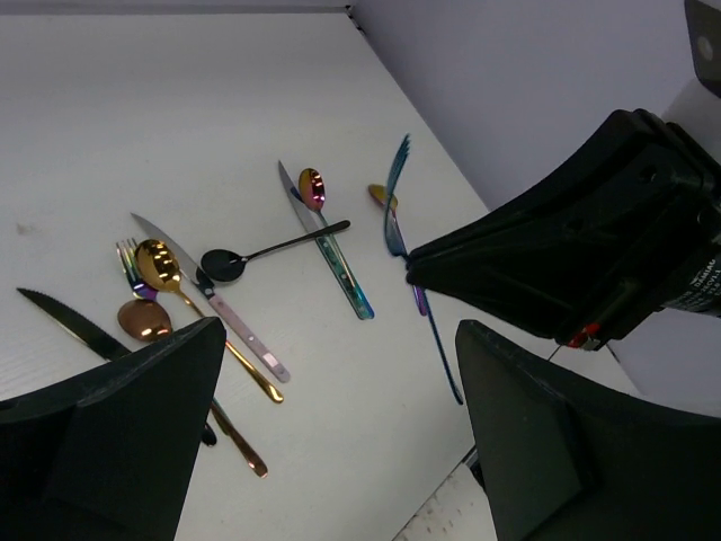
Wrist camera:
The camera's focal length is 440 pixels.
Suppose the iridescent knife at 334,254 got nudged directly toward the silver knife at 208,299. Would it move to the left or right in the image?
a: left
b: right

a

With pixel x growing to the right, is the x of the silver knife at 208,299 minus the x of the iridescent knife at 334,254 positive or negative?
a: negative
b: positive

a

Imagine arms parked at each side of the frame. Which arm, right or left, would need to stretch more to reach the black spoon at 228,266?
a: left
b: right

b

